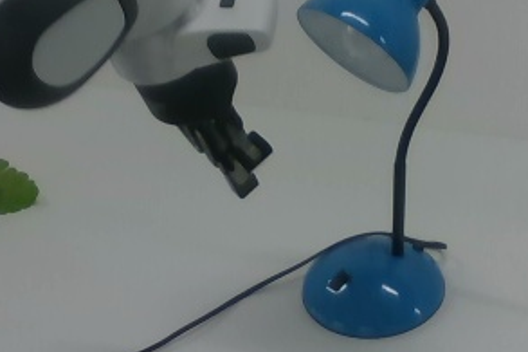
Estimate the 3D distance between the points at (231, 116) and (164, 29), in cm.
11.3
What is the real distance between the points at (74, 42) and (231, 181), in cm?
27.0
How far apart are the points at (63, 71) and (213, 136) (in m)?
0.19
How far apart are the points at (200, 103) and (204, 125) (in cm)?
4.2
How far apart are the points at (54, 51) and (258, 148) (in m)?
0.22
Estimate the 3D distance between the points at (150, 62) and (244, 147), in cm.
11.4
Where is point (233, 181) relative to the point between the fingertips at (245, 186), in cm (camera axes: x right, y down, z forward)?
-1.1, -0.5, -2.3
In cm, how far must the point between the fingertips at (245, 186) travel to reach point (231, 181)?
2.8
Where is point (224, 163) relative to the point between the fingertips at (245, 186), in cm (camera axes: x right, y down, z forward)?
-1.8, -2.0, -5.4
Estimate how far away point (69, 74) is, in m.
0.68
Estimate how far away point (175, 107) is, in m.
0.80
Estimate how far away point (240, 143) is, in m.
0.83
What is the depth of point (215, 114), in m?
0.82
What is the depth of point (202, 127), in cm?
84.5
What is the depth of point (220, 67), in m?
0.80
